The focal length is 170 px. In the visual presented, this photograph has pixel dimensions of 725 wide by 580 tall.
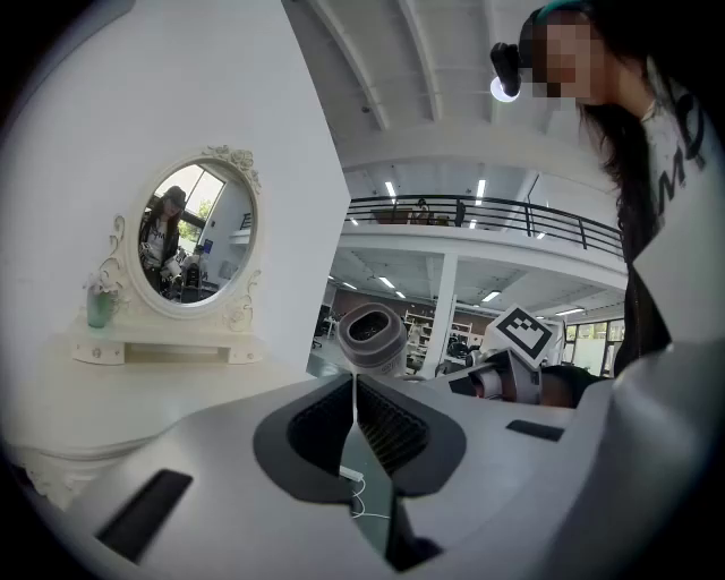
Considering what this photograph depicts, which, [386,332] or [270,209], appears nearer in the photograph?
[386,332]

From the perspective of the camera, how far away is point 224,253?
2.008 ft

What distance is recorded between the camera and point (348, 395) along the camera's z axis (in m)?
0.096

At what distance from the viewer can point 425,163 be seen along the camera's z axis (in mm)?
3660

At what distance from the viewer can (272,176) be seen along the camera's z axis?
0.683 m

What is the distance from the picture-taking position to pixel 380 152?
3.785m

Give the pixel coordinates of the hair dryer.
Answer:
(372, 338)

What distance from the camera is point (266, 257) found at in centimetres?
77.2

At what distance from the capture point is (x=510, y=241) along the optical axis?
2.141m

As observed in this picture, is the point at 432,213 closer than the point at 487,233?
No

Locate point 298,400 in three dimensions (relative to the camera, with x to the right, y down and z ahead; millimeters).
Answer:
(-30, 53, 70)

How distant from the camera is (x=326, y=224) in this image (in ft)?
3.905

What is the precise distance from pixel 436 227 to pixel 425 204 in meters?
0.979

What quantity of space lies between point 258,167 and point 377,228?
9.281 feet

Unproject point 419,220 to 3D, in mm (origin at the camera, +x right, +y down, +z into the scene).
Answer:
(1234, -1452, 3353)

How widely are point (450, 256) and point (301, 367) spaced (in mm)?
2611

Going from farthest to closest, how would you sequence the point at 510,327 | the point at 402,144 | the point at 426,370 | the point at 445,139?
the point at 402,144 → the point at 445,139 → the point at 426,370 → the point at 510,327

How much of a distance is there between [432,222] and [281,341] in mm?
3521
